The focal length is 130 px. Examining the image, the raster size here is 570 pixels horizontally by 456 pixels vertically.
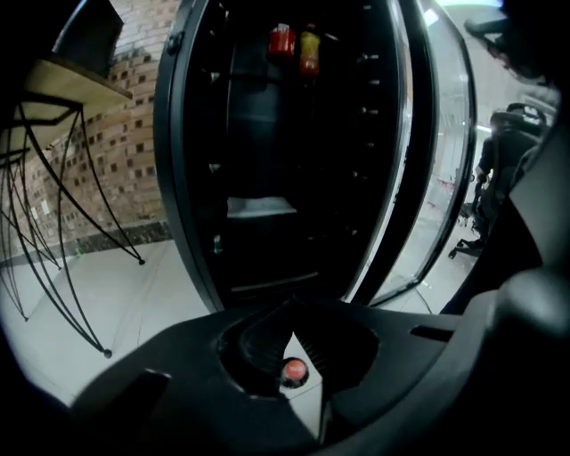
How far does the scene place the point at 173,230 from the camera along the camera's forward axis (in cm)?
15.0

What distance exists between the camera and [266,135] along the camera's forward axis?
374 millimetres

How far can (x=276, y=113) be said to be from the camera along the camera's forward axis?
1.151ft
